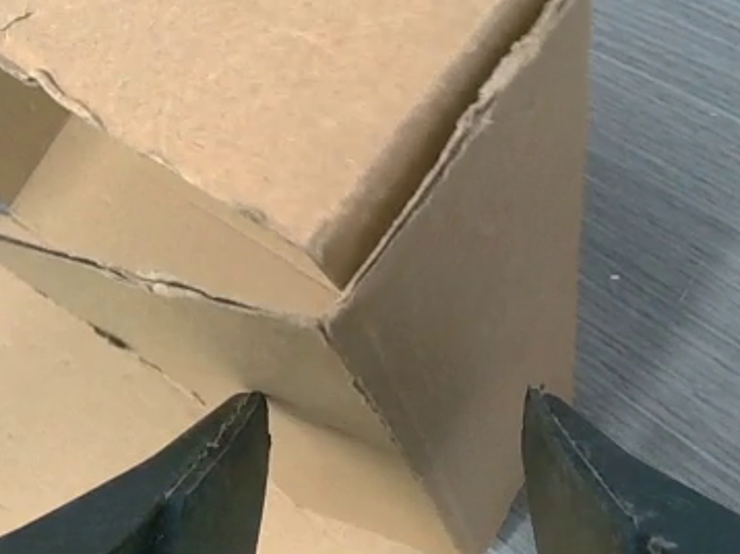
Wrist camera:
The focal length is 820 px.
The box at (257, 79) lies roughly 0.066 m from the fingertips.
